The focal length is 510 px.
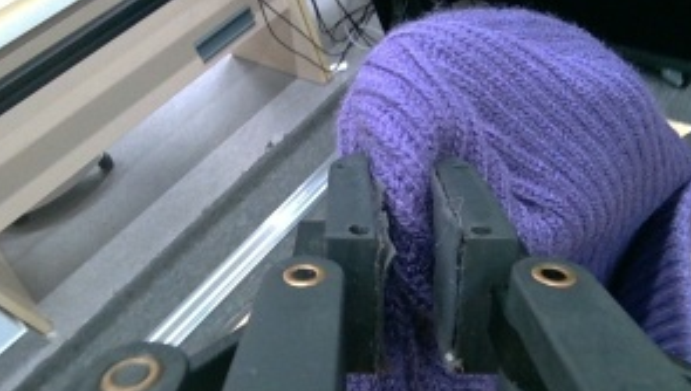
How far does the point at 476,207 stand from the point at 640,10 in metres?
1.511

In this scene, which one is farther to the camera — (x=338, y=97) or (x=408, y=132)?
(x=338, y=97)

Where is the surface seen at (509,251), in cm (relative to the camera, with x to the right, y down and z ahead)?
(2.5, 0.8, 7.7)

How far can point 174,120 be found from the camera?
6.157 ft

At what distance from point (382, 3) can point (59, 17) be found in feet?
3.219

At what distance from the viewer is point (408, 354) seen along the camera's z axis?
9.9 cm

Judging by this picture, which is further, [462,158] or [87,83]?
[87,83]

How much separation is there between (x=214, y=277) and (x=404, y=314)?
131.6 centimetres

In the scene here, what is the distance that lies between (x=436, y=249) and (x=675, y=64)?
1.574 metres

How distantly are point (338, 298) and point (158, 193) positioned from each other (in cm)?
168.2

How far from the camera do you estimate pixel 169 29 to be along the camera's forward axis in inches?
51.65

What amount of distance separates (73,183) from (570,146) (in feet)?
6.258

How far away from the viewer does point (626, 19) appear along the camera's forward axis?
1348 millimetres

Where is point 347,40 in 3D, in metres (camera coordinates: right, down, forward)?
(0.009, -0.584, 1.887)

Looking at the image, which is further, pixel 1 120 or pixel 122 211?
pixel 122 211

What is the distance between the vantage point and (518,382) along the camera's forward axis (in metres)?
0.072

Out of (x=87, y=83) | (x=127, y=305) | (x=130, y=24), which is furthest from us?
(x=127, y=305)

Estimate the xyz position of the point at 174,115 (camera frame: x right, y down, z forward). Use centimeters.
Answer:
(-64.3, -30.1, 190.0)

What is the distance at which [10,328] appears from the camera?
131.5cm

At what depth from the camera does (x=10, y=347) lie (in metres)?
1.357

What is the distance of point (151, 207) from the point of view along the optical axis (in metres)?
1.602

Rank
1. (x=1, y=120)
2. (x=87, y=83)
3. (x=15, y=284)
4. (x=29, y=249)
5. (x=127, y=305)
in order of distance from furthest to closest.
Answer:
(x=29, y=249)
(x=15, y=284)
(x=127, y=305)
(x=87, y=83)
(x=1, y=120)

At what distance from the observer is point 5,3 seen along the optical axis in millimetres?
1038
